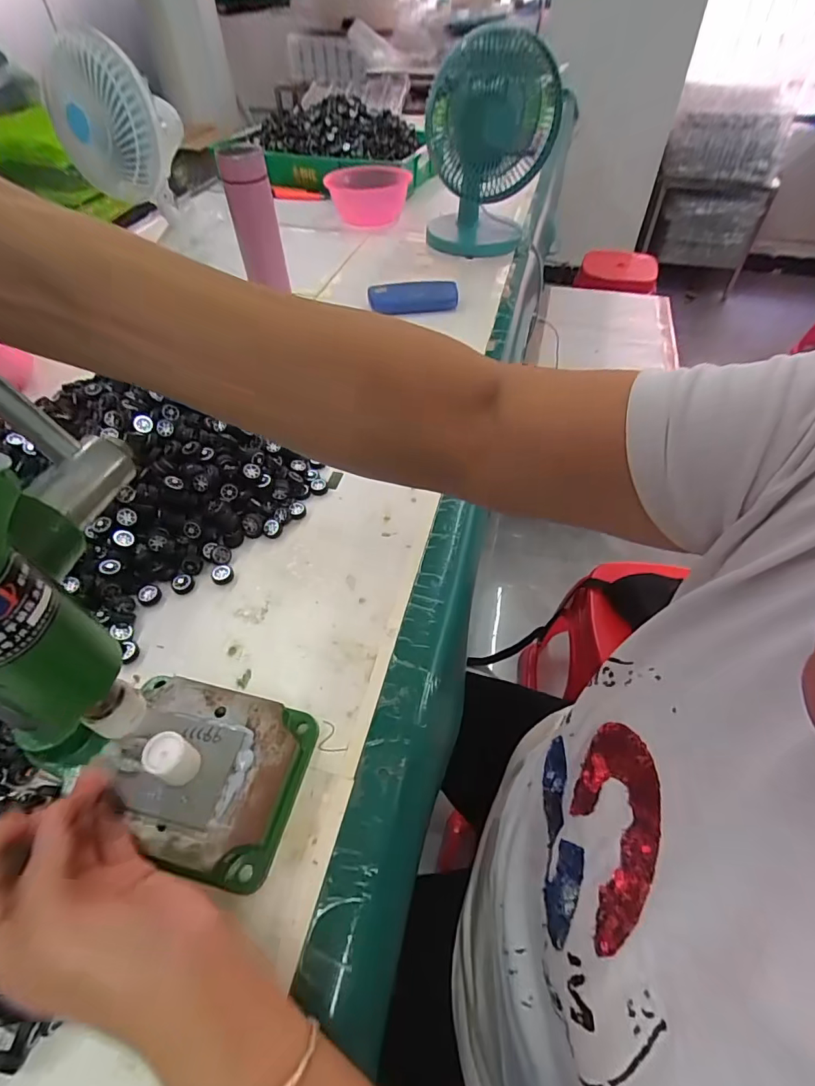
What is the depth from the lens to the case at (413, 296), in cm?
81.7
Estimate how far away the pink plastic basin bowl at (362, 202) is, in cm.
109.8
